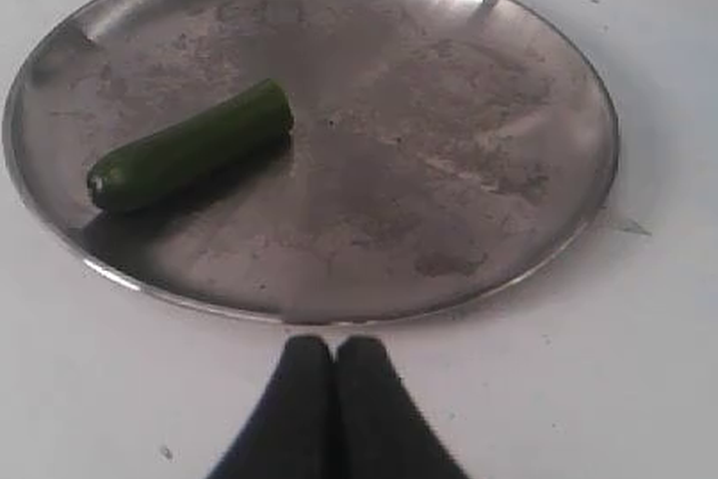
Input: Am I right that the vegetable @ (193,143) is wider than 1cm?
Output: Yes
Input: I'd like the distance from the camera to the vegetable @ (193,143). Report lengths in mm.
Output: 344mm
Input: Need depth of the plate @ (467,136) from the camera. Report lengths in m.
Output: 0.38m
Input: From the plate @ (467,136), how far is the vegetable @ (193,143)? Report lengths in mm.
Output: 121mm
